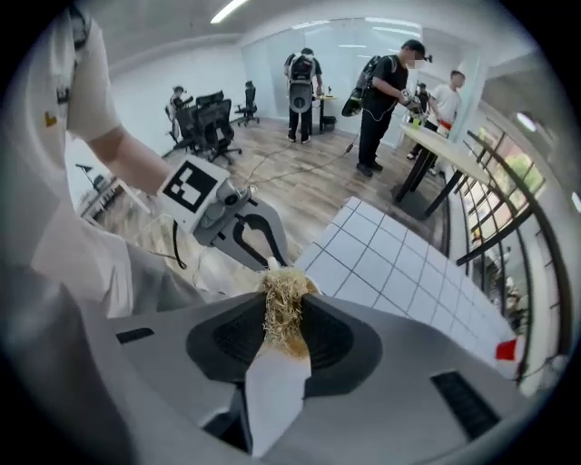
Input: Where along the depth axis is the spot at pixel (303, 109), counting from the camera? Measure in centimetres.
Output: Estimated at 168.4cm.
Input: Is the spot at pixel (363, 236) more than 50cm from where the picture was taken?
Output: No
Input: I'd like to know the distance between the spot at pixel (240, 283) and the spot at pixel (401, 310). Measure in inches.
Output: Around 41.5in, point to point.
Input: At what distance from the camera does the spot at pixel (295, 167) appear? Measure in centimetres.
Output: 178.5cm from the camera.
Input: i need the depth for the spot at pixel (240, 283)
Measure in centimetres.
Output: About 101.5cm.
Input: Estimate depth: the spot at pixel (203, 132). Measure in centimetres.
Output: It's about 138.2cm away.
